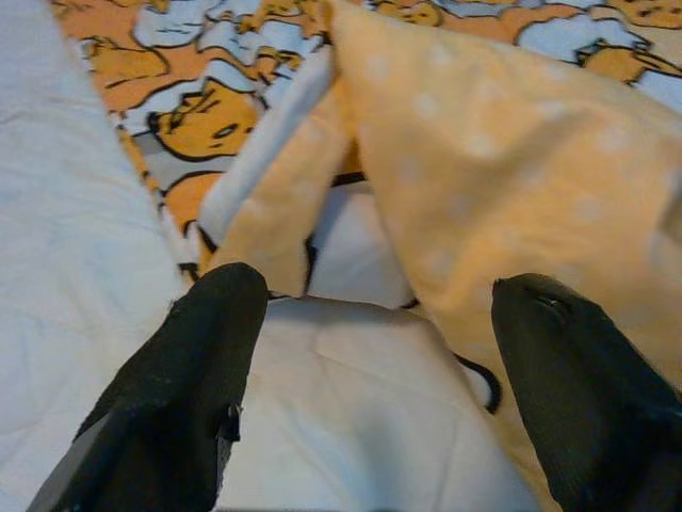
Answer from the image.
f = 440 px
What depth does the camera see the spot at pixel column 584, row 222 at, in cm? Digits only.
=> 16.2
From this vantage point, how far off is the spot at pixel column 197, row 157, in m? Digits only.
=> 0.385
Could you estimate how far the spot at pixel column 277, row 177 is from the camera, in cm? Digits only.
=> 20.7
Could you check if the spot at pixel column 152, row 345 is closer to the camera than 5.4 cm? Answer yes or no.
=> no
